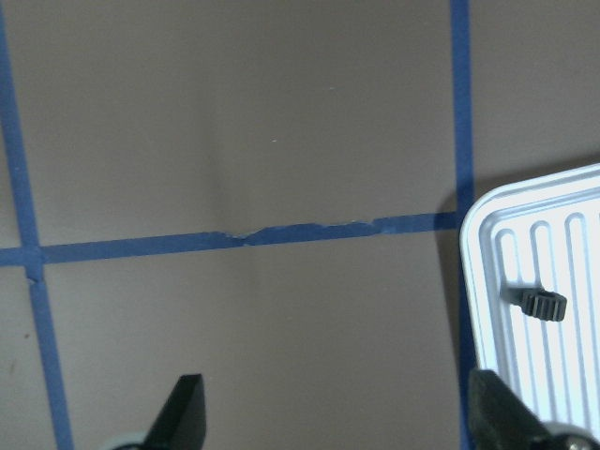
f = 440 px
Q: How far apart, point to point, are the spot at pixel (283, 433) and the spot at pixel (293, 426), in meters? Digits only.
A: 0.008
Q: What's the distance from my viewpoint to the spot at pixel (542, 346), in meters? Digits only.
A: 0.258
Q: I'd like the distance from the camera to the spot at pixel (360, 367). Measure in meters. Digits only.
A: 0.257
Q: How much distance separates the camera from the spot at pixel (283, 433), in meters? Digits only.
A: 0.262
Q: I want to know how far the spot at pixel (542, 346) is from the spot at pixel (532, 112). Measure in meters. Digits only.
A: 0.136
Q: Estimate the distance from the camera to the spot at pixel (293, 426). Measure in meters. Digits only.
A: 0.261
Q: Work out how far the spot at pixel (203, 290) is from the camera's viewpoint. Measure in meters. Digits only.
A: 0.246
